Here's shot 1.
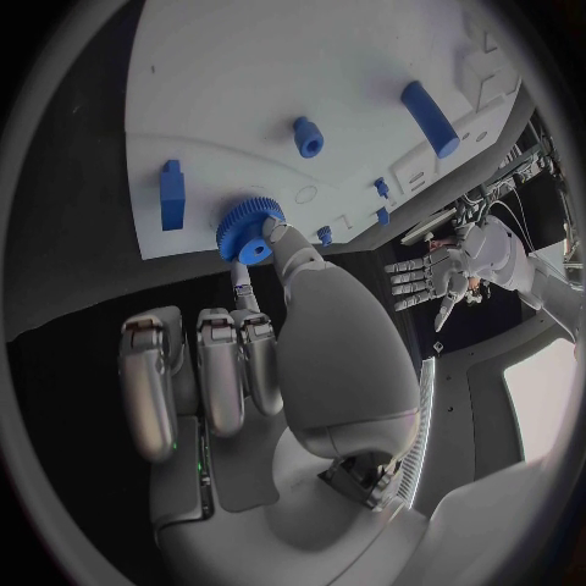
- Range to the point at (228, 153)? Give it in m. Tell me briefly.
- It's roughly 0.079 m from the lens.
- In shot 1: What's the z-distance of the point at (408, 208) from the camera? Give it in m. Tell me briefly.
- Roughly 0.317 m from the viewpoint.
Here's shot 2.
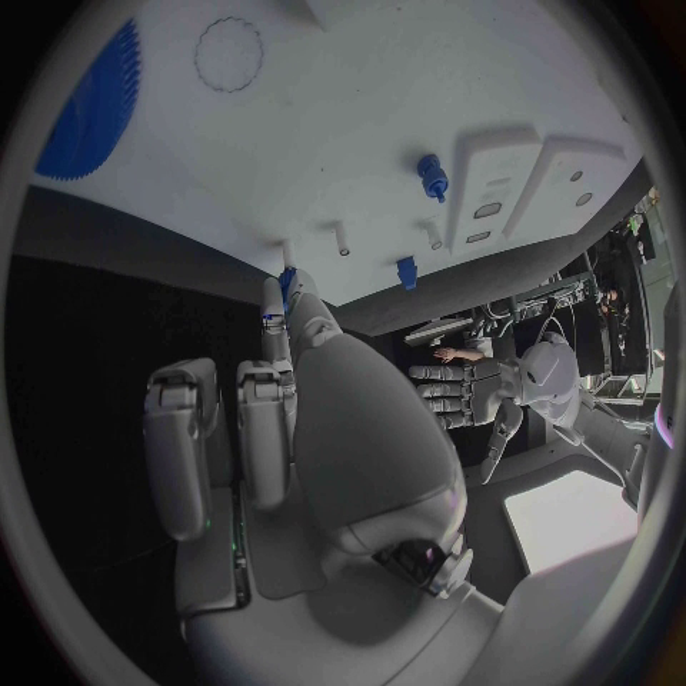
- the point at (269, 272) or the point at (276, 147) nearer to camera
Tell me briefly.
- The point at (276, 147) is closer.
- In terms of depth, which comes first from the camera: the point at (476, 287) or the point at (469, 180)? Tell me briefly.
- The point at (469, 180) is closest.
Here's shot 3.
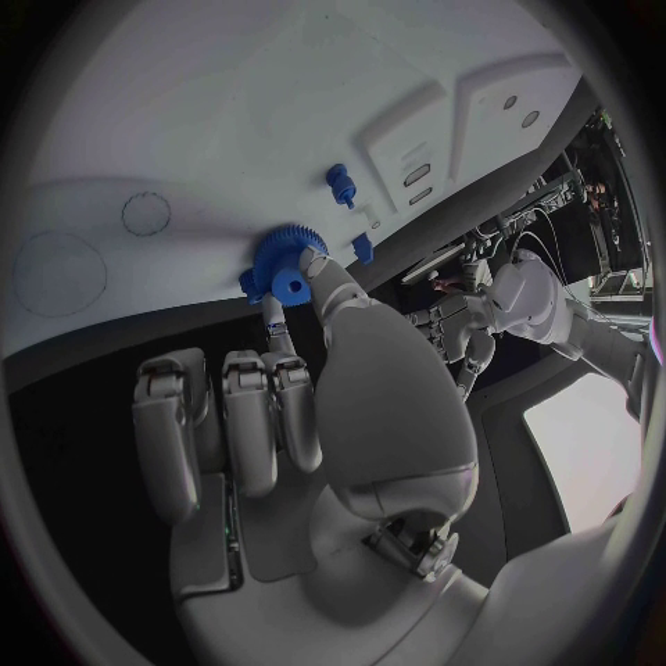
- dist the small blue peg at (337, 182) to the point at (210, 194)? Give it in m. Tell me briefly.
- About 0.069 m apart.
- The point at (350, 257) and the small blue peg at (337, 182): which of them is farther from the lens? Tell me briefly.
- It's the point at (350, 257).
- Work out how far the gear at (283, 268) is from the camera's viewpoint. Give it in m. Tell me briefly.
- Maybe 0.129 m.
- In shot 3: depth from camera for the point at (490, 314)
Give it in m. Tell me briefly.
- The point at (490, 314) sits about 0.204 m away.
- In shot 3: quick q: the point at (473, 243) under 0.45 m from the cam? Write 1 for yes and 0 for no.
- 0
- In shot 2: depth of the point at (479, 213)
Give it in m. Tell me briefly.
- The depth is 0.113 m.
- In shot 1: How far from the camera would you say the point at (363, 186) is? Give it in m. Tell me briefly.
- Roughly 0.170 m from the viewpoint.
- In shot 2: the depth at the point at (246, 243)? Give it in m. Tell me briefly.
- Somewhere near 0.122 m.
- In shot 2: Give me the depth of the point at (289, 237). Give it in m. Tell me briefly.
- The point at (289, 237) sits about 0.129 m away.
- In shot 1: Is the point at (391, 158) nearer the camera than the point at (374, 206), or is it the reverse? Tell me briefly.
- The nearer one is the point at (391, 158).
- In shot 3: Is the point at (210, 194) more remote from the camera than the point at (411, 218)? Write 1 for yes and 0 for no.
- 0
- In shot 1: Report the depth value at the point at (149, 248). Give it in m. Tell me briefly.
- 0.113 m from the camera.
